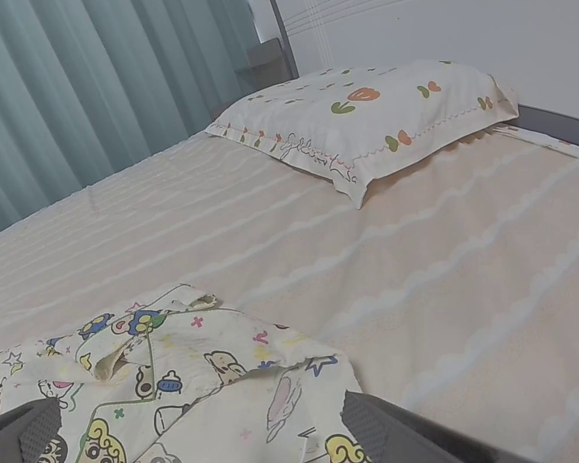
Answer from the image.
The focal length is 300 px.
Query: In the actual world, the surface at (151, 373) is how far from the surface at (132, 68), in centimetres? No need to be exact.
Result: 143
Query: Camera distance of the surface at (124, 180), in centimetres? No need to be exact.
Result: 86
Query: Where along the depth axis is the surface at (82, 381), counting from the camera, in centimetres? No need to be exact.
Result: 20
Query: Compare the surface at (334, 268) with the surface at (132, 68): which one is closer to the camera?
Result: surface at (334, 268)
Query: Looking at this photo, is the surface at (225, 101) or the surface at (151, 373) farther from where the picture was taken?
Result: surface at (225, 101)
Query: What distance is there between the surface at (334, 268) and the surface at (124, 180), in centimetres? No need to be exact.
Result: 82
